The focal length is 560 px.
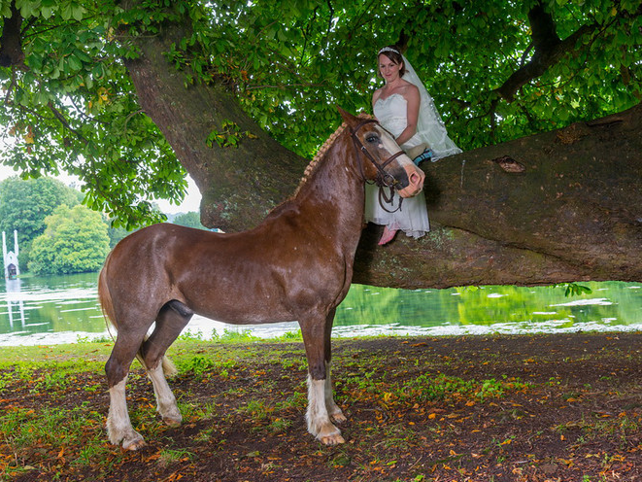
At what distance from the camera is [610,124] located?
17.6ft

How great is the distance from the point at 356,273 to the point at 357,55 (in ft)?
14.7

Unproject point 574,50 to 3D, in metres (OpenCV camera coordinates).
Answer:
(3.62, -2.72, 7.90)

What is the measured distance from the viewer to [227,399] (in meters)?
6.45

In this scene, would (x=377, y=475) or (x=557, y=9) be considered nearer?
(x=377, y=475)

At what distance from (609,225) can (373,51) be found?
16.5 ft

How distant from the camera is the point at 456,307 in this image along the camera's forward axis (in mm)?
22539

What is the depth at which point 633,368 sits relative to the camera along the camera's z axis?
6252 millimetres

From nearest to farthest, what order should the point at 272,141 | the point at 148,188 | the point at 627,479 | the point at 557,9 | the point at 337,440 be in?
the point at 627,479, the point at 337,440, the point at 272,141, the point at 557,9, the point at 148,188

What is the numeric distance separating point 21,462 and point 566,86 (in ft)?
28.2

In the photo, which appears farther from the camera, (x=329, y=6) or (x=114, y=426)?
(x=329, y=6)

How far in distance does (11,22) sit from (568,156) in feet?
25.8

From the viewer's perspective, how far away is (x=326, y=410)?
16.3ft

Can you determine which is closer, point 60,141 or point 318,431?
point 318,431

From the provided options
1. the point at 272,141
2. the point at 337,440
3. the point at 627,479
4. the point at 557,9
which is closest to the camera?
the point at 627,479

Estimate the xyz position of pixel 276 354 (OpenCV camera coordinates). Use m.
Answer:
(-0.75, 1.91, 9.48)

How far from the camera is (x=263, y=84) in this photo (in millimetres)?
7894

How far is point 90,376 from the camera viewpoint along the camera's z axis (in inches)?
330

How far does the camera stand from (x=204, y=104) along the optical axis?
21.0ft

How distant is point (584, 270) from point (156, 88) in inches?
198

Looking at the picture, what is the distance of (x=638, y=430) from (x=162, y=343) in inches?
168

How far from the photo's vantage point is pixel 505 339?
10423 mm

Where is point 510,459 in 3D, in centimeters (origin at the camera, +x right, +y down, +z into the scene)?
(137, 157, 401)
